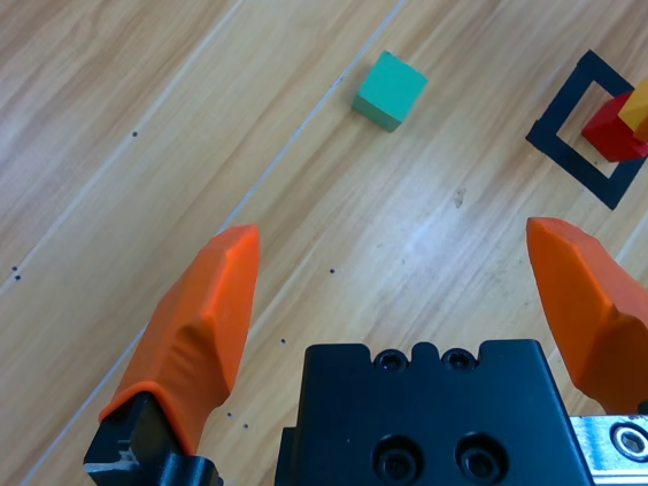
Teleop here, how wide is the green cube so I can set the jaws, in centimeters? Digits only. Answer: 3.9
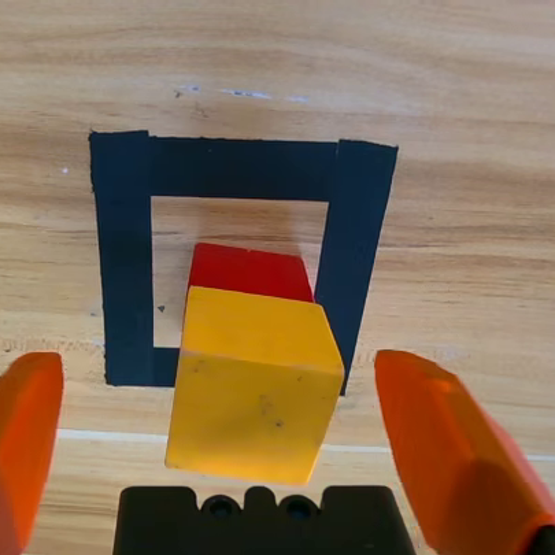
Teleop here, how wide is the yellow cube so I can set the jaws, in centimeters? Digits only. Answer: 4.0
